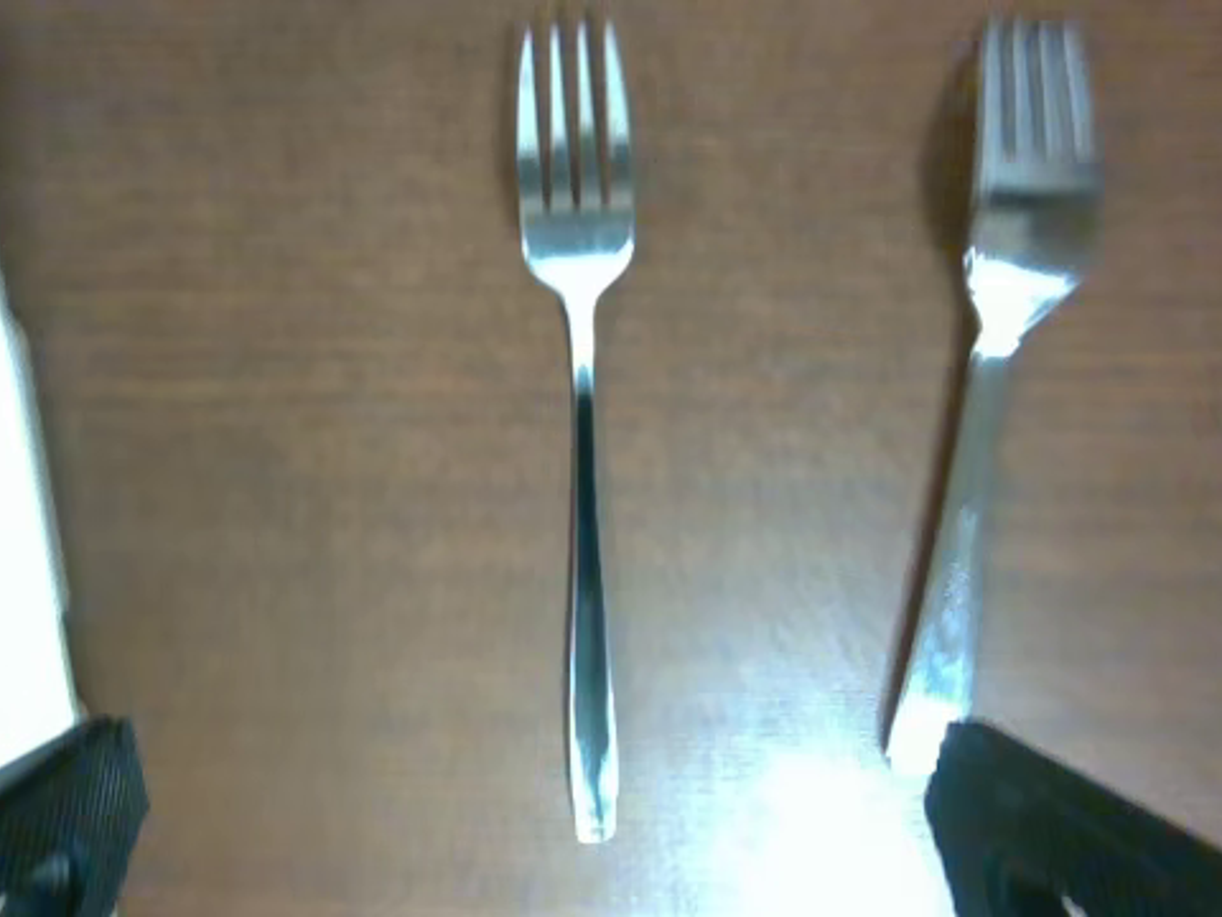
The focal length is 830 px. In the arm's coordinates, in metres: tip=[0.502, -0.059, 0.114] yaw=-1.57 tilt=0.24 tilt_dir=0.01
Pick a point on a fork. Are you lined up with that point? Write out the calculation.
Fork: at (576, 215)
Going straight down, the gripper lands at: (530, 504)
Error right in the image ~ 0.010 m
Error up in the image ~ 0.072 m
Image right, in the arm's axes = (cos(yaw), sin(yaw)) = (cos(-1.57), sin(-1.57)) = (0.001, -1.000)
Image up, in the arm's axes = (-sin(yaw), cos(yaw)) = (1.000, 0.001)
Move = error right * image right + error up * image up = 0.010 * (0.001, -1.000) + 0.072 * (1.000, 0.001) = (0.072, -0.010) m
New position = tip + move = (0.502, -0.059) + (0.072, -0.010) = (0.574, -0.069) m
Length of the move = sqrt(0.072**2 + (-0.010)**2) = 0.073 m
Lined up (within 0.02 m)? 0.073 >= 0.02, so no
